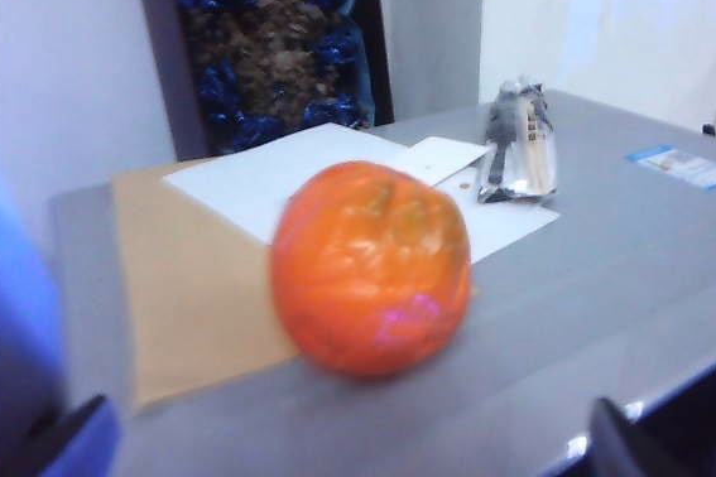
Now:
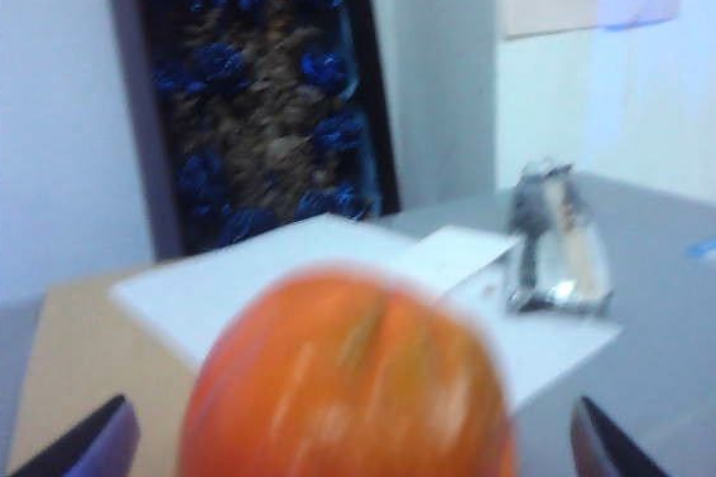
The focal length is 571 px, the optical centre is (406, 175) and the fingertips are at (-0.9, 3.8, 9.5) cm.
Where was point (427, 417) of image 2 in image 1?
[419, 245]
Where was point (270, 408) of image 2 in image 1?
[327, 241]
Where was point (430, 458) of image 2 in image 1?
[420, 268]
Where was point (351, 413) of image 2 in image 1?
[375, 243]
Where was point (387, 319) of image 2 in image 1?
[396, 191]
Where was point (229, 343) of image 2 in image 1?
[295, 205]
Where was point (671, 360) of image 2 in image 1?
[591, 237]
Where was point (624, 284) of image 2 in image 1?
[569, 183]
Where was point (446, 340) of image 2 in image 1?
[431, 203]
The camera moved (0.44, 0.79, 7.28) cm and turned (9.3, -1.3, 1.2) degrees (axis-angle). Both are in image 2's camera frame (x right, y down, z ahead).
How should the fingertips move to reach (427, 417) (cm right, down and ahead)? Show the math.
In image 1: (419, 245)
Lens distortion: small
Without the rotation = (419, 245) rotated by (-9.3, 1.3, -1.2) degrees = (435, 342)
Parallax in y = 342 − 417 = -75 px
Pixels from centre = 342 − 175 = 167 px
Depth = (focal length × move down − pixels from centre × move ahead) / parallax = (571 × 0.79 − 167 × 7.28) / (-75) = (451.09 − 1215.76) / (-75) = -764.67 / (-75) = 10.2 cm
Right of the camera = (x − centre x) × depth / focal length = (427 − 406) × 10.2 / 571 = 0.4 cm
Down from the camera = (y − centre y) × depth / focal length = (417 − 175) × 10.2 / 571 = 4.3 cm
From the fingertips = (right, down, depth) − fingertips = (0.4, 4.3, 10.2) − (-0.9, 3.8, 9.5) = (1.3, 0.5, 0.7) cm
Would closing now pinch that exact spot? yes
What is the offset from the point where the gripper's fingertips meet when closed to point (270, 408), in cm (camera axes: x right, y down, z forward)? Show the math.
In image 1: (327, 241)
Lens distortion: small
Without the rotation = (327, 241) rotated by (-9.3, 1.3, -1.2) degrees = (340, 339)
Parallax in x = 340 − 270 = 70 px
Pixels from centre = 340 − 406 = -66 px
Depth = (focal length × move right − pixels from centre × move ahead) / parallax = (571 × 0.44 − (-66) × 7.28) / 70 = (251.24 − (-480.48)) / 70 = 731.72 / 70 = 10.5 cm
Right of the camera = (x − centre x) × depth / focal length = (270 − 406) × 10.5 / 571 = -2.5 cm
Down from the camera = (y − centre y) × depth / focal length = (408 − 175) × 10.5 / 571 = 4.3 cm
From the fingertips = (right, down, depth) − fingertips = (-2.5, 4.3, 10.5) − (-0.9, 3.8, 9.5) = (-1.6, 0.5, 1.0) cm
Would closing now pinch that exact spot? maybe
